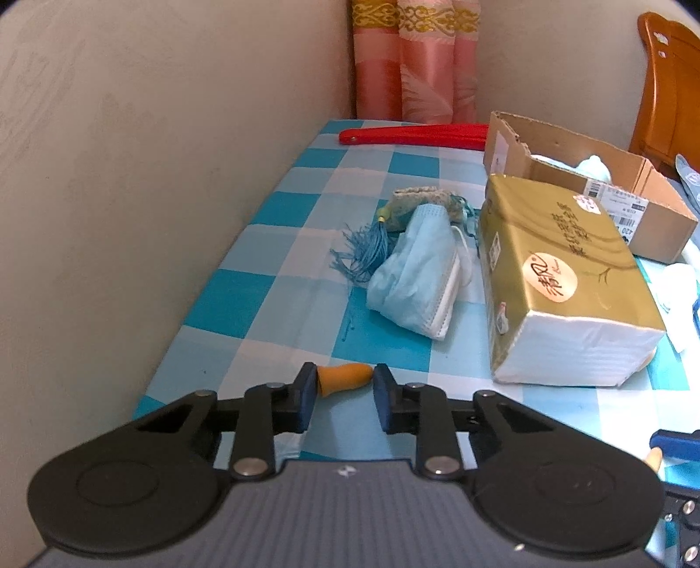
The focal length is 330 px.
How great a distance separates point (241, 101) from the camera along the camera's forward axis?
22.5 cm

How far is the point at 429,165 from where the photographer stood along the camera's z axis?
1.106 ft

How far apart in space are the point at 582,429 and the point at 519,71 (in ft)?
3.661

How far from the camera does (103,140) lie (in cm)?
11.3

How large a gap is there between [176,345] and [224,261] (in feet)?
0.263

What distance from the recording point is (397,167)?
1.103 ft

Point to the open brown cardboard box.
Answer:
(647, 218)

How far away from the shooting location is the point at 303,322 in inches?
7.86

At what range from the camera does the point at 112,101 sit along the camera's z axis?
0.359ft

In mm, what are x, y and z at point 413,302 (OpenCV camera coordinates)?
(37, 4, 177)

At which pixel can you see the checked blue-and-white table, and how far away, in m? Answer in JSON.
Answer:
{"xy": [262, 262], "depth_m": 0.240}

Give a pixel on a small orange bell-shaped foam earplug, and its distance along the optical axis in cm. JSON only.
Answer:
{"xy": [345, 379], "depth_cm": 15.5}

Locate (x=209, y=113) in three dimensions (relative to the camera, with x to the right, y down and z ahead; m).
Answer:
(-0.097, -0.128, 0.191)

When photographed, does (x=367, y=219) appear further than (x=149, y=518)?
Yes

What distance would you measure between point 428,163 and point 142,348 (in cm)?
33.1

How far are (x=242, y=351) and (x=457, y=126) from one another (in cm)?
38.7

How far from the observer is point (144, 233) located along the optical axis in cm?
16.0

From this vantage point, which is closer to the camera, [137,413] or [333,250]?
[137,413]

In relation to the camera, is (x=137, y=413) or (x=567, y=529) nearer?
(x=567, y=529)

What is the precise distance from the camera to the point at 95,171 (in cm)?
11.4
